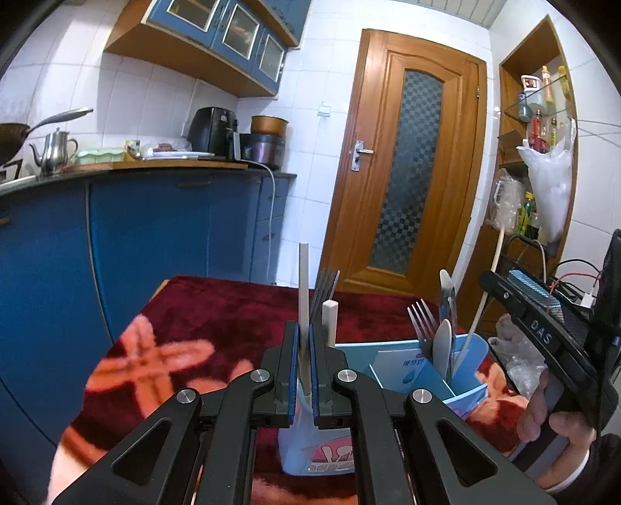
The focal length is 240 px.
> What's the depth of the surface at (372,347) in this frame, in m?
Roughly 0.166 metres from the viewpoint.
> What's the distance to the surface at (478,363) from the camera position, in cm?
It's 18.3 centimetres away.
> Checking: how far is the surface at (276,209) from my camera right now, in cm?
About 138.0 centimetres.
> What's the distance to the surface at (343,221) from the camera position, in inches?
Maybe 53.6 inches.
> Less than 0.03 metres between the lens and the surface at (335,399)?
No.
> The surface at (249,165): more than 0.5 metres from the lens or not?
Yes.
